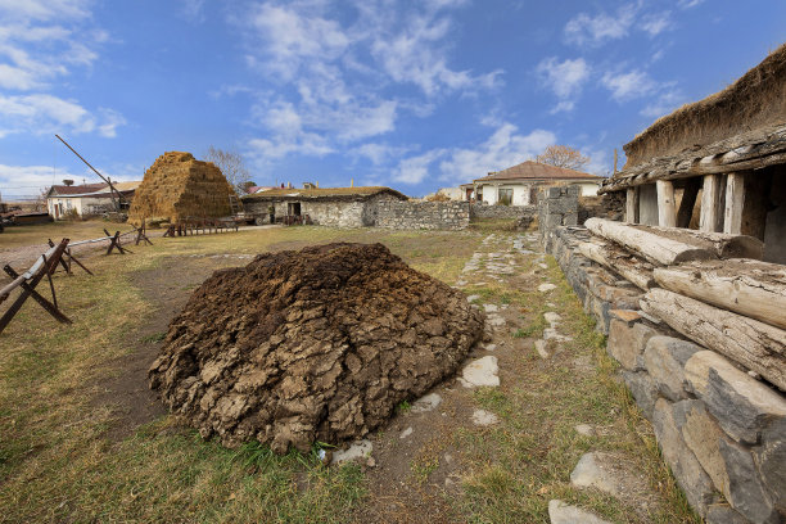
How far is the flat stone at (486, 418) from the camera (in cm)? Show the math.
Edge pixels: (471, 416), (498, 420)
Physical span ~ 21.1 cm
Span in pixels = sqrt((498 - 471)**2 + (420 - 416)**2) = 27 px
Focal length ~ 310 px
Depth = focal length * physical span / span in pixels = 310 * 21.1 / 27 = 242.3 cm
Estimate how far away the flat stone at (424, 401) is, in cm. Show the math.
Edge pixels: (411, 412), (440, 396)
Physical span ~ 28.6 cm
Span in pixels = sqrt((440 - 411)**2 + (412 - 396)**2) = 33 px
Depth = focal length * physical span / span in pixels = 310 * 28.6 / 33 = 268.7 cm
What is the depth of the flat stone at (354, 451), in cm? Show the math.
Edge pixels: (331, 456), (373, 447)
Physical span ~ 30.0 cm
Span in pixels = sqrt((373 - 331)**2 + (456 - 447)**2) = 43 px
Depth = focal length * physical span / span in pixels = 310 * 30.0 / 43 = 216.3 cm
